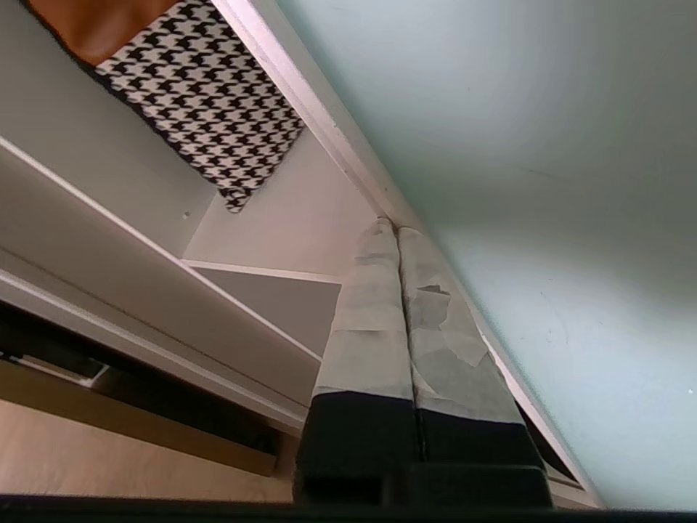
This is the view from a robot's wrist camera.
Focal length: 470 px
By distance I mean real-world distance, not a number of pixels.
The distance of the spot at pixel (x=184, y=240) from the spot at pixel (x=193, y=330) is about 14 centimeters.
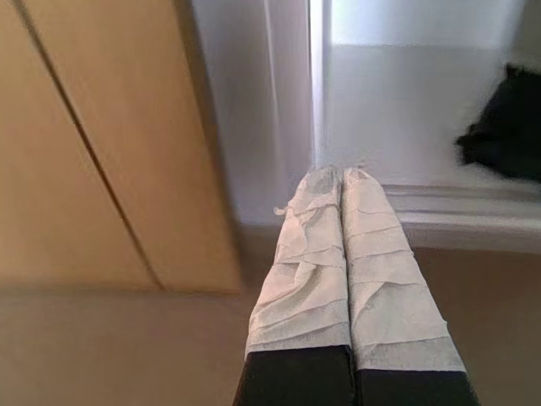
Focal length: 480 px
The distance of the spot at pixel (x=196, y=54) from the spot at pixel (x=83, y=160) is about 21 centimeters.
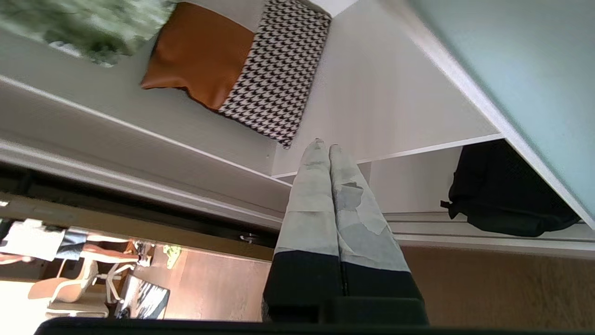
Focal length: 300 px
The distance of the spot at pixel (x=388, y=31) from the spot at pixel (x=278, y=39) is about 26 centimeters.
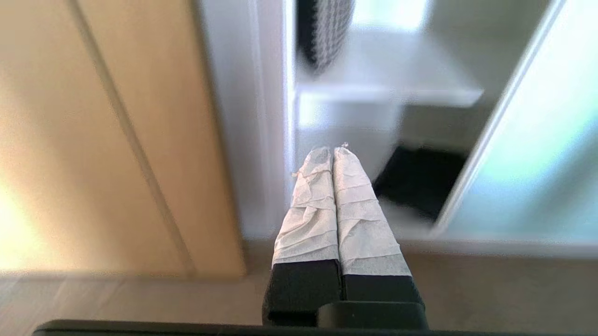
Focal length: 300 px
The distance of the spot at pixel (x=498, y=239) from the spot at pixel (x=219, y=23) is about 104 centimeters.
